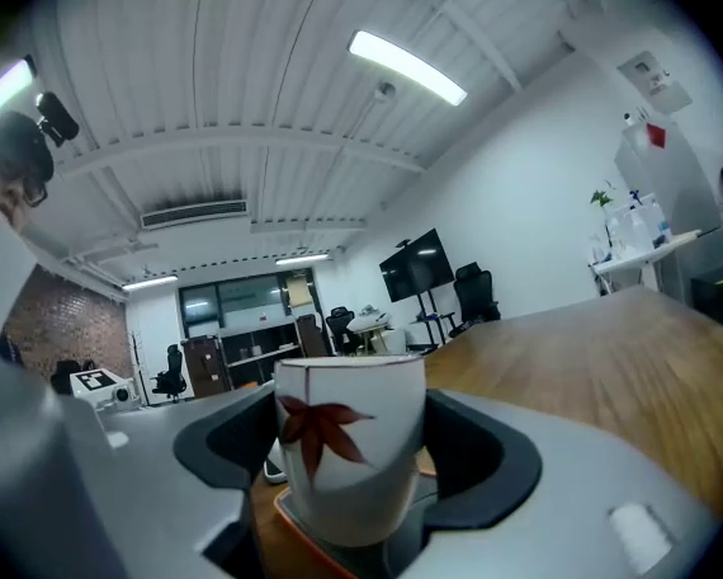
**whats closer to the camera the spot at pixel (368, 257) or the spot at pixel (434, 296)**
the spot at pixel (434, 296)

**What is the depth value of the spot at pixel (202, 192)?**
6.3 feet

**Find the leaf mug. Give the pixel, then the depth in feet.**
(350, 448), 0.2 feet

